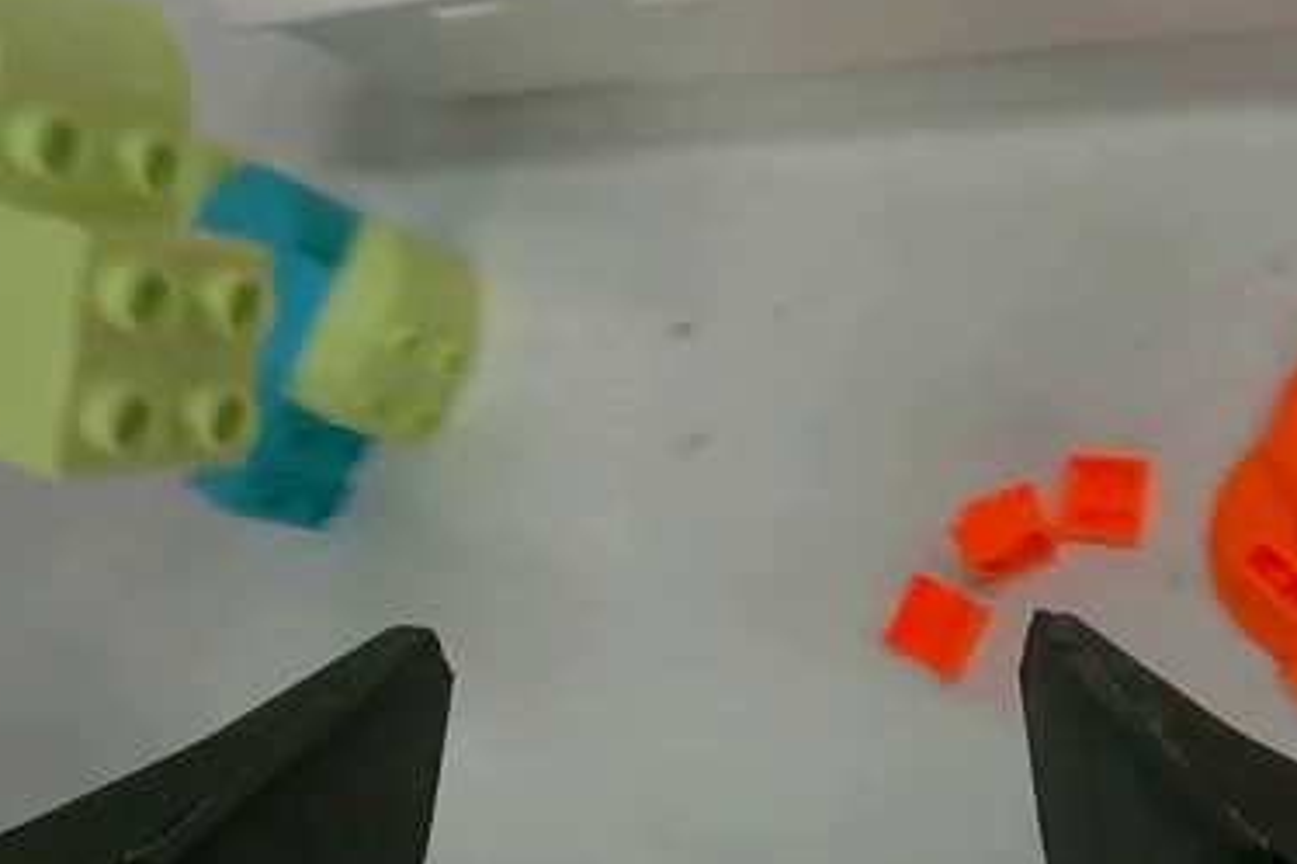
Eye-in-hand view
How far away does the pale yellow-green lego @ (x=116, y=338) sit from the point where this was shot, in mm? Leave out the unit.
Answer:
166
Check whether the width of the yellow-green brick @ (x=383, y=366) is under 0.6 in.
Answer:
no
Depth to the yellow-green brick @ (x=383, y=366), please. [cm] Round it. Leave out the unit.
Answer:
32
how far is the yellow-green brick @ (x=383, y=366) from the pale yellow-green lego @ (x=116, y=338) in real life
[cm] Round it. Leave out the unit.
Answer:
15
